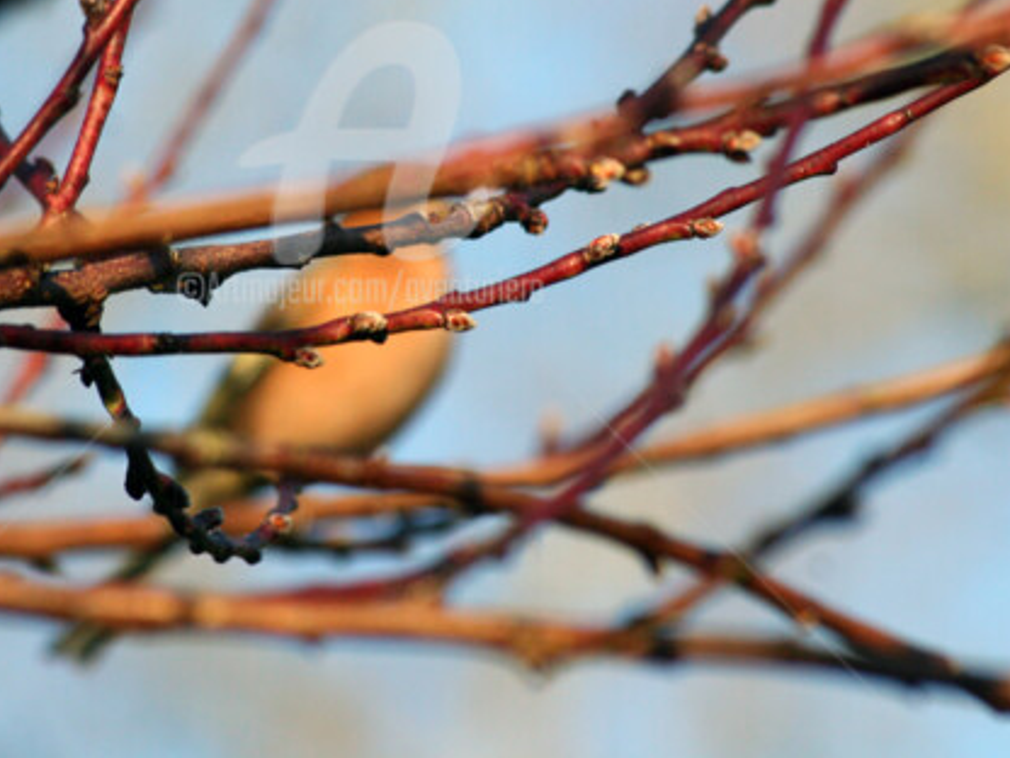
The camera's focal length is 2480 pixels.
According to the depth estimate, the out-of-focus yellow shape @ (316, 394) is 56.2 centimetres from the camera.
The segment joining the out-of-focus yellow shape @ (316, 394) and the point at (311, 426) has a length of 0.8 centimetres.
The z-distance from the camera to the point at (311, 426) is 56.5 centimetres.
